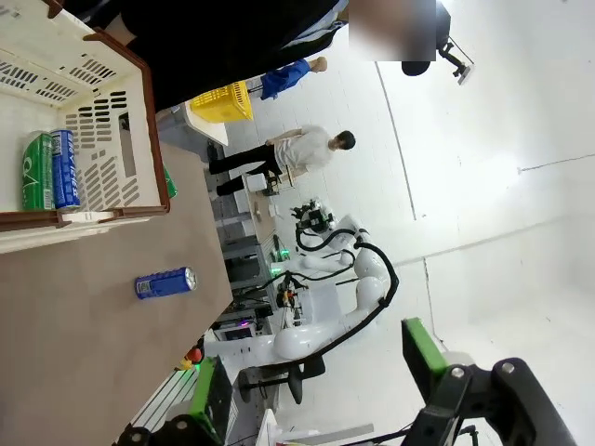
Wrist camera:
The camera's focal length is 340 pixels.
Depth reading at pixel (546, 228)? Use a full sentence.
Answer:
The camera is separated from pixel (546, 228) by 3.4 m.
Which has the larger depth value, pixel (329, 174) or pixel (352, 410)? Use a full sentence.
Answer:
Between pixel (329, 174) and pixel (352, 410), the one lying at greater depth is pixel (329, 174).
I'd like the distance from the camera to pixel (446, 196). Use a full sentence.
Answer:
In this image, the depth of pixel (446, 196) is roughly 3.5 m.
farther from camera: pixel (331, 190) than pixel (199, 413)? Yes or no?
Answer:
yes
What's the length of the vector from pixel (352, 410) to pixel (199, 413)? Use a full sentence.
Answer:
The segment joining pixel (352, 410) and pixel (199, 413) has a length of 3.3 m.
